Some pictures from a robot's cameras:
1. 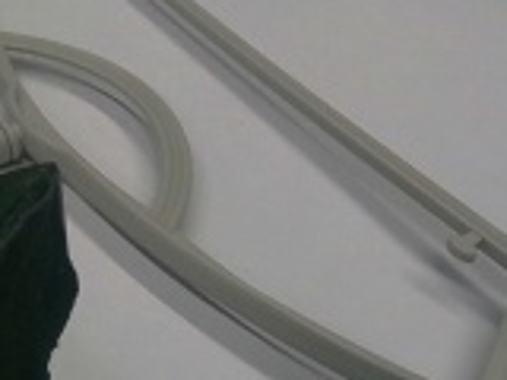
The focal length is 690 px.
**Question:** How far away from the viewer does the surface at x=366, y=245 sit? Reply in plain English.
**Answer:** Maybe 22.7 cm.

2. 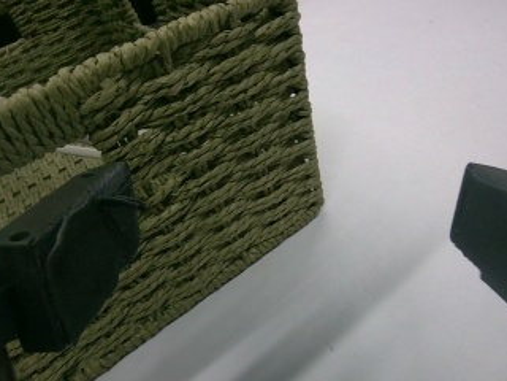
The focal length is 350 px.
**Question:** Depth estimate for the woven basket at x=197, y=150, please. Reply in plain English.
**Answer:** 13.4 cm or so.

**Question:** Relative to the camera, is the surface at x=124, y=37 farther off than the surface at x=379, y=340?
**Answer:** Yes

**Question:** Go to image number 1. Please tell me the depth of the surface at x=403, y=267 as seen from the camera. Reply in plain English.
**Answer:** I'd say 22.3 cm.

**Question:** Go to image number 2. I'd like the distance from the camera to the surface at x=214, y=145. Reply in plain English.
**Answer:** I'd estimate 13.7 cm.

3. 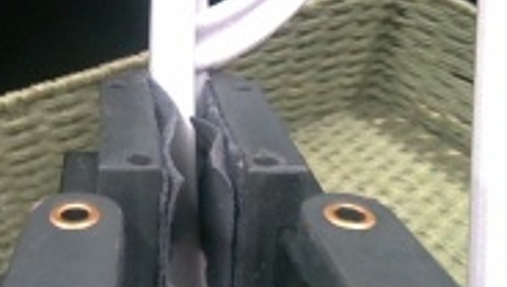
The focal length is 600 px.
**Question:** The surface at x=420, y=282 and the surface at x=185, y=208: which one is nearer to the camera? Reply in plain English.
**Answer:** The surface at x=420, y=282 is in front.

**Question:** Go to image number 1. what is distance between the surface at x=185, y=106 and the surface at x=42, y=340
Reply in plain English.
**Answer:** Looks like 18.7 cm.

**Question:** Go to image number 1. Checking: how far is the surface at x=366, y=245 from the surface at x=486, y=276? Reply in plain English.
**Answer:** Looks like 4.1 cm.

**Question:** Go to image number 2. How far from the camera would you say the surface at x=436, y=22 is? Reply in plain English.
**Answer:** That's 34.9 cm.

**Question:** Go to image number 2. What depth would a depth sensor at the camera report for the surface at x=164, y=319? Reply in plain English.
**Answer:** Depth: 16.5 cm.

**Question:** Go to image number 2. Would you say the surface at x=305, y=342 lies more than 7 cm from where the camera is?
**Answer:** Yes

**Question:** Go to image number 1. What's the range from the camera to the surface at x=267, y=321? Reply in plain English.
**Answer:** It's roughly 18.9 cm from the lens.

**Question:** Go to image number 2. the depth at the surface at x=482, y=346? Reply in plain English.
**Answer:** Maybe 13.2 cm.

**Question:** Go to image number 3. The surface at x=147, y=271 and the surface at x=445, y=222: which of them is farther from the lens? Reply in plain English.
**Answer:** The surface at x=445, y=222, I'd say.

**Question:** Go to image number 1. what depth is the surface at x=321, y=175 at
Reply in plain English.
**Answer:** It's 25.0 cm away.

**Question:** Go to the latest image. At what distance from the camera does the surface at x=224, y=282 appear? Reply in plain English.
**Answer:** I'd say 8.7 cm.

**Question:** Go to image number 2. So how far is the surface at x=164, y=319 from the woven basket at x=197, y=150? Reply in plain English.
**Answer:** roughly 8.5 cm

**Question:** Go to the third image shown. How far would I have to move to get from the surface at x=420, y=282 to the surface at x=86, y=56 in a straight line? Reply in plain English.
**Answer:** ~109.2 cm

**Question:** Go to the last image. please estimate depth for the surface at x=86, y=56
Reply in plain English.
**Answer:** Estimated at 109.2 cm.

